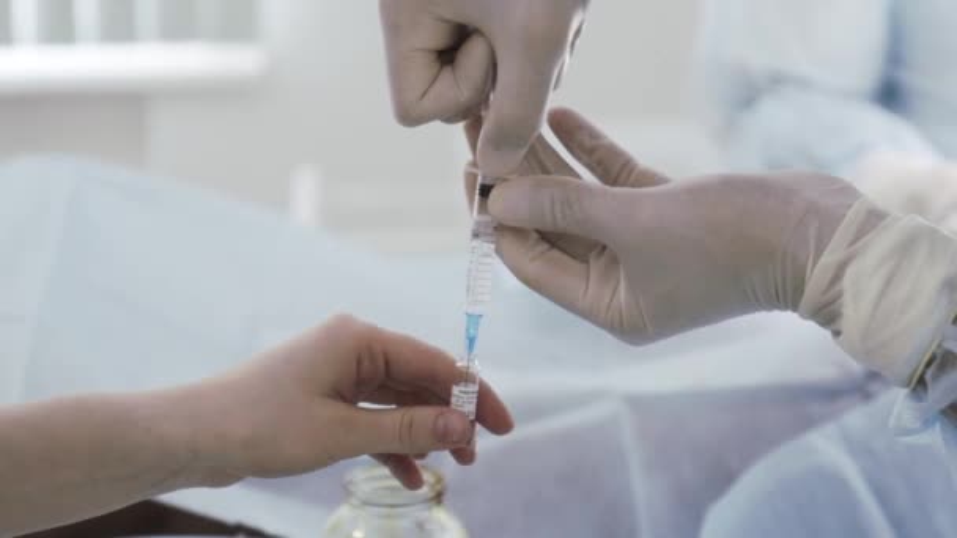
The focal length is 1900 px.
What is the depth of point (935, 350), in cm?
83.0
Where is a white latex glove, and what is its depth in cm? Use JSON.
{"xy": [661, 236], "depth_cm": 87.4}
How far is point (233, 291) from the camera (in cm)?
119.1
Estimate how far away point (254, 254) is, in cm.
125.2
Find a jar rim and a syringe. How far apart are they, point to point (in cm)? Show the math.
Jar rim: pixel (392, 488), depth ≈ 85.5 cm
Syringe: pixel (477, 296), depth ≈ 89.6 cm
Gap across the image ≈ 9.4 cm
Depth gap = 89.6 − 85.5 = 4.1 cm
Straight-line distance = √(gap across the image² + depth gap²) = √(9.4² + 4.1²) = 10.3 cm
